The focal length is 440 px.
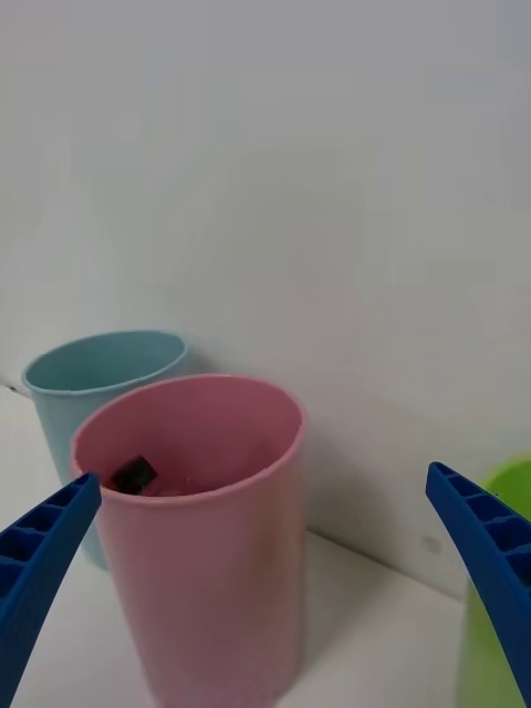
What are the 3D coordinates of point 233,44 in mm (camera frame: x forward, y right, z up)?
(349, -22, 254)

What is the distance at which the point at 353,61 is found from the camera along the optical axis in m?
0.302

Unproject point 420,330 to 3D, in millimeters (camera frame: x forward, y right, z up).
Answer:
(343, 126, 21)

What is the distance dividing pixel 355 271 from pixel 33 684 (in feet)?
1.431

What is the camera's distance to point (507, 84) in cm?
25.8

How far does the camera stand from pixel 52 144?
1.741ft

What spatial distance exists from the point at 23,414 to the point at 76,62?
0.605 meters

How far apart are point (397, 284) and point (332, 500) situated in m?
0.246

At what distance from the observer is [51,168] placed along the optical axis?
1.798 ft

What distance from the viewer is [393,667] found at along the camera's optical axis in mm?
352

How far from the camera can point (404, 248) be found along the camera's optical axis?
0.328m

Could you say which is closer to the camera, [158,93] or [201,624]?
[201,624]

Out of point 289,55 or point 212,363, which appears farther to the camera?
point 212,363

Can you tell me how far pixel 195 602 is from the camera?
269 mm

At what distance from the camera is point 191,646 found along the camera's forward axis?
0.942ft

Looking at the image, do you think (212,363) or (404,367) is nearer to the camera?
(404,367)

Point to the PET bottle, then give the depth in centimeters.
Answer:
[136,475], 36.6 centimeters

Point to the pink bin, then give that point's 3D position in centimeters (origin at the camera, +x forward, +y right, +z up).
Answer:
[210,552], at (25.3, -2.9, -11.4)

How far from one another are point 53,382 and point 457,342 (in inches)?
15.42
